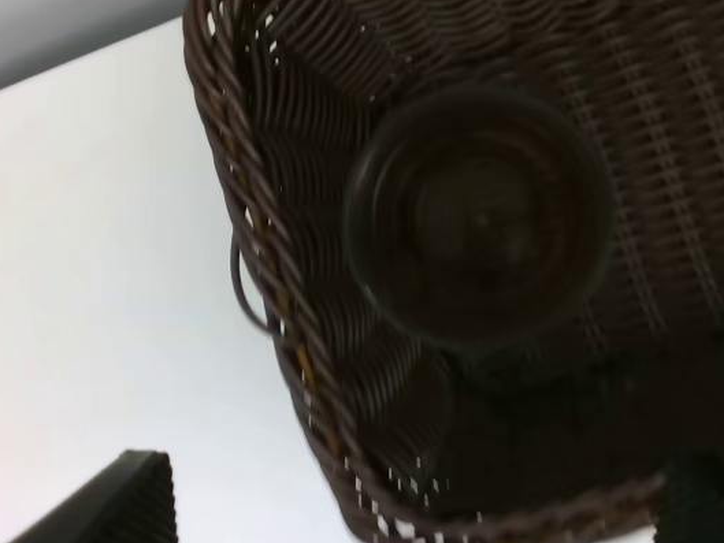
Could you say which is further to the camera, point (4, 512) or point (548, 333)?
point (4, 512)

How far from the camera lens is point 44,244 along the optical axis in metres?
0.343

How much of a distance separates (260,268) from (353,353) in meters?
0.041

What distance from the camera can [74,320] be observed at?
343mm

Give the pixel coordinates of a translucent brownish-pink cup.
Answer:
(475, 216)

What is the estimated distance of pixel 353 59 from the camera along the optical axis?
11.27 inches

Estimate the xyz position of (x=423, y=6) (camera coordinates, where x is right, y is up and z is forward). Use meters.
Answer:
(0.020, 0.088, 0.276)

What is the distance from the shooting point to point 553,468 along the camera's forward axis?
0.249 m

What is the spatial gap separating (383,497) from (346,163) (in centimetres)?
12.0

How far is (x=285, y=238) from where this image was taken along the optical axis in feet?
0.757

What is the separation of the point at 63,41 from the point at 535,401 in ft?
0.791

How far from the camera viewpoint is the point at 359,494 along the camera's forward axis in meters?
0.231

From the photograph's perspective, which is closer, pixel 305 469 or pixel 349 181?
pixel 349 181

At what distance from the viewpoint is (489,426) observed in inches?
11.54

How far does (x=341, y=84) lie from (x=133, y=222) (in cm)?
10.5

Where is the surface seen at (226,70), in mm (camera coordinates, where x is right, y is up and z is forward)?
(-37, 55, 229)

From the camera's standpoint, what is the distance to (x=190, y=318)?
334mm

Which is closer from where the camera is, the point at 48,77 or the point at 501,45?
the point at 501,45
